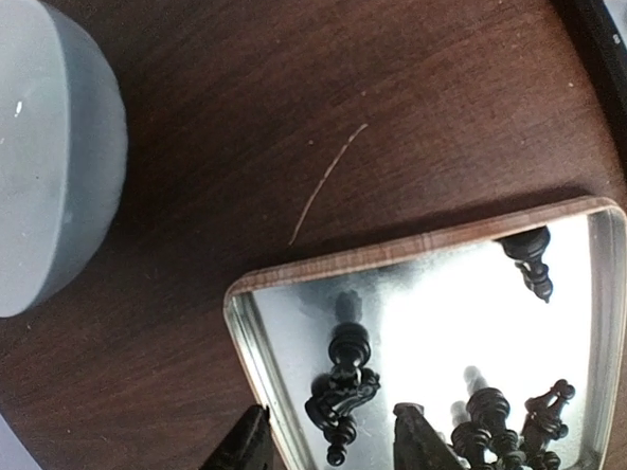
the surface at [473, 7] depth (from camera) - 11.1 cm.
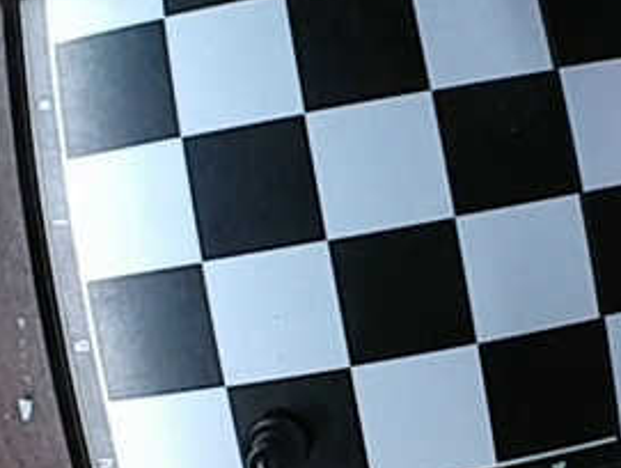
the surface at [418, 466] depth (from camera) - 18.8 cm.
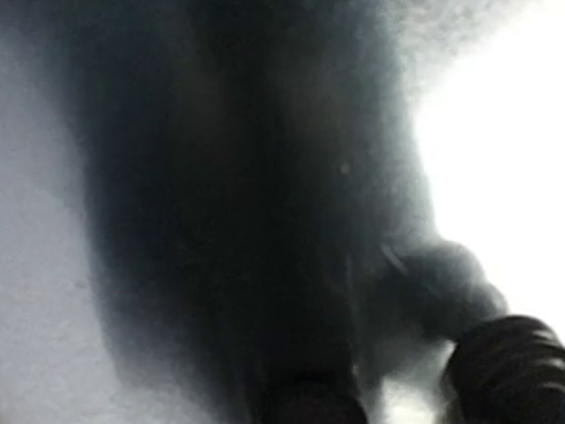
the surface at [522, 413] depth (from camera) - 8.2 cm.
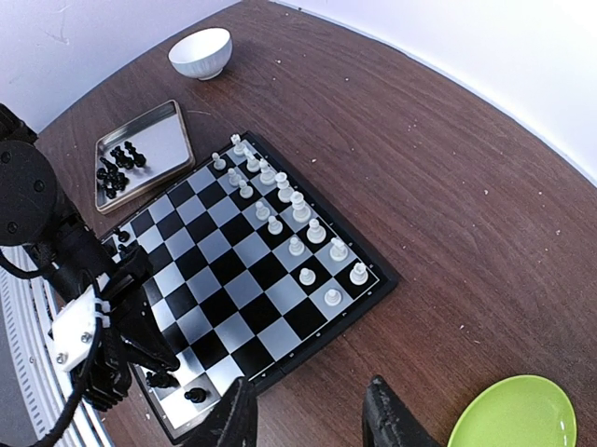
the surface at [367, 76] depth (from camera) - 47.6 cm.
